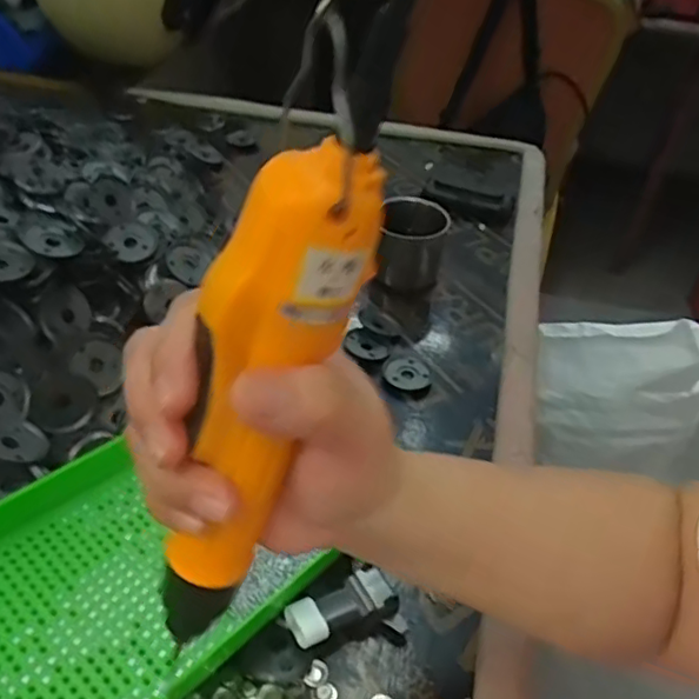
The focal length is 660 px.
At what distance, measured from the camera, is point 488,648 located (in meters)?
0.371

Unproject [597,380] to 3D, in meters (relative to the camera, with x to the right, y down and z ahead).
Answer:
(0.314, 0.040, 0.841)

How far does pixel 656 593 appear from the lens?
29.6 cm

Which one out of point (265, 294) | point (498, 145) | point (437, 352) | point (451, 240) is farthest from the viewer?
point (498, 145)

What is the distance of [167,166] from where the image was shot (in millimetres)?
739

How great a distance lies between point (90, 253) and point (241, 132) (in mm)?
494

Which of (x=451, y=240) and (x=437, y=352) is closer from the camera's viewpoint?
(x=437, y=352)

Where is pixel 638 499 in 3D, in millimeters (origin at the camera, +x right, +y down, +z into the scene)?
(137, 71, 315)

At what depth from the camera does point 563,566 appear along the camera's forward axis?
295 millimetres

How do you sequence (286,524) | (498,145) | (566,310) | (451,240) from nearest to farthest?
1. (286,524)
2. (451,240)
3. (498,145)
4. (566,310)

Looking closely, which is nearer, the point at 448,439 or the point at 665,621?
the point at 665,621

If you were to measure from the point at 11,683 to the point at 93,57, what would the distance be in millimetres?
910

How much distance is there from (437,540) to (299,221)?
6.29 inches

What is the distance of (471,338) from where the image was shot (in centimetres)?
61.0

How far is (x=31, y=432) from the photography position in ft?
1.409

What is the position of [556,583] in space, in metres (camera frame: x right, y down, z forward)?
(0.092, 0.104, 0.296)

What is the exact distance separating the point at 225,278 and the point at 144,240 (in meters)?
0.400

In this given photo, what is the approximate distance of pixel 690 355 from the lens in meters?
0.774

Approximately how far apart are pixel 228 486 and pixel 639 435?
26.03 inches

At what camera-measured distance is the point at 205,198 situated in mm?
747

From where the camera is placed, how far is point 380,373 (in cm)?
56.0

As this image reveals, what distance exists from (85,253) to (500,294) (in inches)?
15.53

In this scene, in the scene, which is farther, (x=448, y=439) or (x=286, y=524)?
(x=448, y=439)
